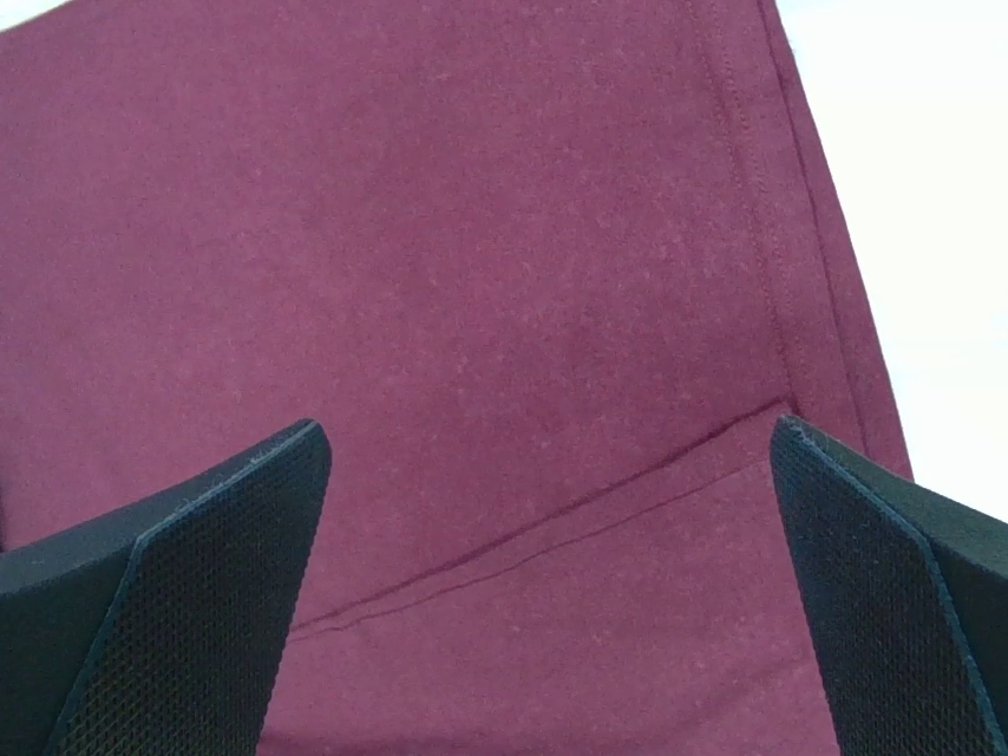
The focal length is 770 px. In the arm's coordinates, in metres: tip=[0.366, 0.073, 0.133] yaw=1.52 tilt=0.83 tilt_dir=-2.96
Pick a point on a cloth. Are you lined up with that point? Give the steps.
Cloth: pixel (379, 181)
Spot straight below the gripper: (645, 372)
Error right in the picture ≈ -0.098 m
Error up in the picture ≈ 0.069 m
Picture right, in the arm's axes = (cos(yaw), sin(yaw)) = (cos(1.52), sin(1.52)) = (0.051, 0.999)
Picture up, in the arm's axes = (-sin(yaw), cos(yaw)) = (-0.999, 0.051)
Move = error right × picture right + error up × picture up = -0.098 × (0.051, 0.999) + 0.069 × (-0.999, 0.051) = (-0.074, -0.094) m
New position = tip + move = (0.366, 0.073) + (-0.074, -0.094) = (0.292, -0.021) m
Length of the move = √((-0.074)² + (-0.094)²) = 0.120 m
Lined up (within 0.02 m)? 0.120 ≥ 0.02, so no
